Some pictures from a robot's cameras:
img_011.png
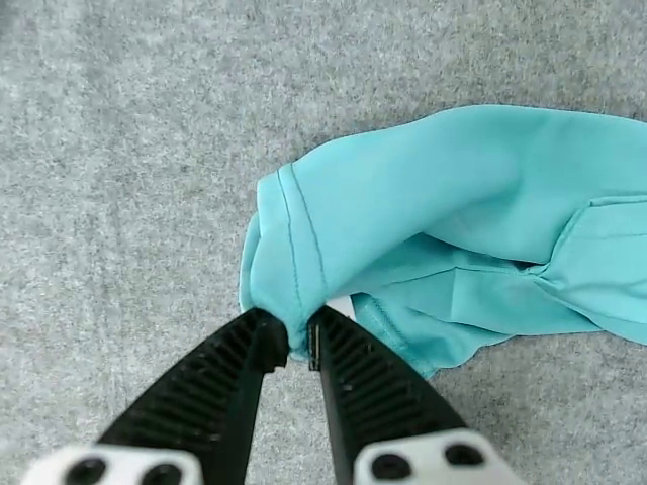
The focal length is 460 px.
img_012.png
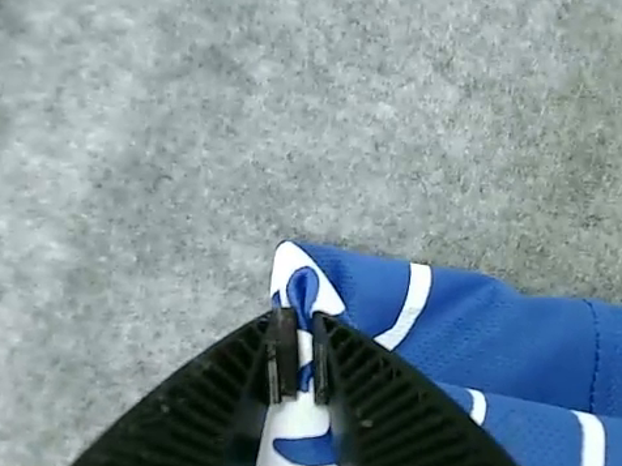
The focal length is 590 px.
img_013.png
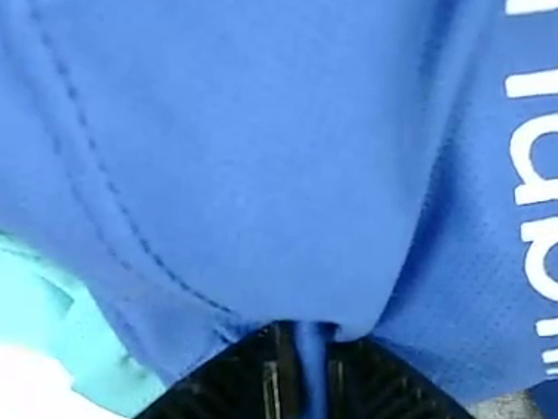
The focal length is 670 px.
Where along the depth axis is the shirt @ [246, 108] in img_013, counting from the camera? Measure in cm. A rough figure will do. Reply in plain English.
From where the picture was taken, the shirt @ [246, 108] in img_013 is about 10 centimeters away.

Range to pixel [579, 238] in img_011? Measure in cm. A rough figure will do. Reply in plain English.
Looking through the camera, pixel [579, 238] in img_011 is about 22 centimeters away.

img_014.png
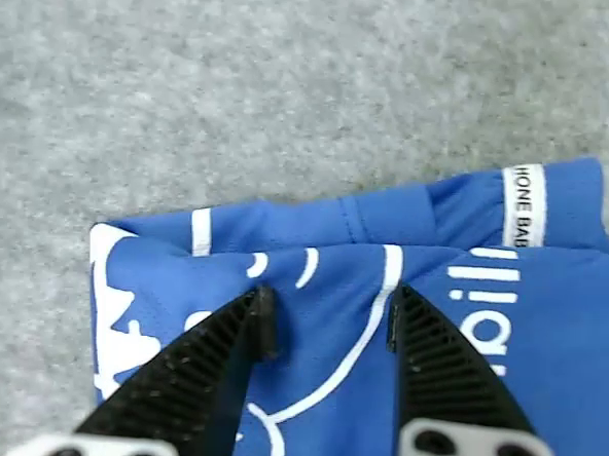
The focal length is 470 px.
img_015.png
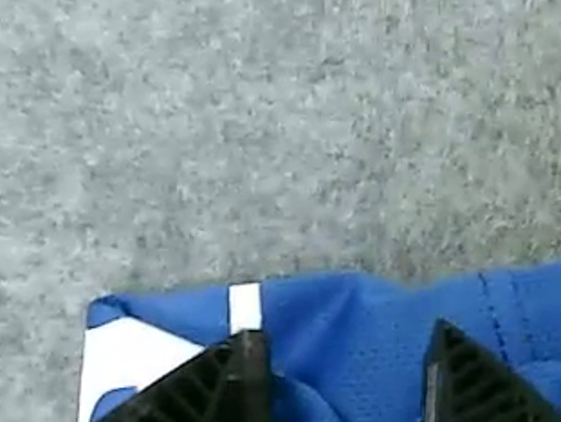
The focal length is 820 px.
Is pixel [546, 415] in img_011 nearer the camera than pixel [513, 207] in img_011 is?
no

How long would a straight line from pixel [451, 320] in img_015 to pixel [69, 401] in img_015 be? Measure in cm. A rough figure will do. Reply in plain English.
The segment joining pixel [451, 320] in img_015 and pixel [69, 401] in img_015 has a length of 6 centimeters.

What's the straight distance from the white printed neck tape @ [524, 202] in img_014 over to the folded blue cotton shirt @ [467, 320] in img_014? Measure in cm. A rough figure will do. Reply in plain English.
In the real scene, the white printed neck tape @ [524, 202] in img_014 and the folded blue cotton shirt @ [467, 320] in img_014 are separated by 4 centimeters, point to point.

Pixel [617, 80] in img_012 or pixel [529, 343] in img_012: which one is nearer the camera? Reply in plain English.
Of pixel [617, 80] in img_012 and pixel [529, 343] in img_012, nearest the camera position is pixel [529, 343] in img_012.

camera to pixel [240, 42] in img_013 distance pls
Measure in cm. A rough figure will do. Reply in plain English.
Along the camera's viewing axis, pixel [240, 42] in img_013 is 10 centimeters out.

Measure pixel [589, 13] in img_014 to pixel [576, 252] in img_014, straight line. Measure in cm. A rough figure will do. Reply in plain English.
The segment joining pixel [589, 13] in img_014 and pixel [576, 252] in img_014 has a length of 8 centimeters.

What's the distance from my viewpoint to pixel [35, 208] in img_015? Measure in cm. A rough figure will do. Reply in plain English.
The estimated depth of pixel [35, 208] in img_015 from the camera is 14 centimeters.

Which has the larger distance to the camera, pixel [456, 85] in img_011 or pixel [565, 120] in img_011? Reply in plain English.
Between pixel [565, 120] in img_011 and pixel [456, 85] in img_011, the one that lies farther from the camera is pixel [456, 85] in img_011.

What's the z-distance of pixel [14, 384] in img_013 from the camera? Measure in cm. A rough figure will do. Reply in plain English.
Relative to the camera, pixel [14, 384] in img_013 sits at a depth of 16 centimeters.

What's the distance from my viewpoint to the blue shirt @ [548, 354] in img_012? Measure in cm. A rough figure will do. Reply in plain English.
Measured from the camera, the blue shirt @ [548, 354] in img_012 is 13 centimeters away.

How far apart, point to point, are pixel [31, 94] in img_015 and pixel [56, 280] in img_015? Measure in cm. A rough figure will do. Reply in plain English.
The vector from pixel [31, 94] in img_015 to pixel [56, 280] in img_015 has a length of 3 centimeters.

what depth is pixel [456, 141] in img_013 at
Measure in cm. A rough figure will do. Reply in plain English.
The distance from the camera to pixel [456, 141] in img_013 comes out to 11 centimeters.

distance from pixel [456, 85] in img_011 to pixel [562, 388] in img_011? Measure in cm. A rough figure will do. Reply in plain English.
A string stretched from pixel [456, 85] in img_011 to pixel [562, 388] in img_011 would measure 19 centimeters.

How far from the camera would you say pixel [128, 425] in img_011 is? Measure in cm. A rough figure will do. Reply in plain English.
Along the camera's viewing axis, pixel [128, 425] in img_011 is 8 centimeters out.

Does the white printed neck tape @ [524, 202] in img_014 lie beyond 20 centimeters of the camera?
no

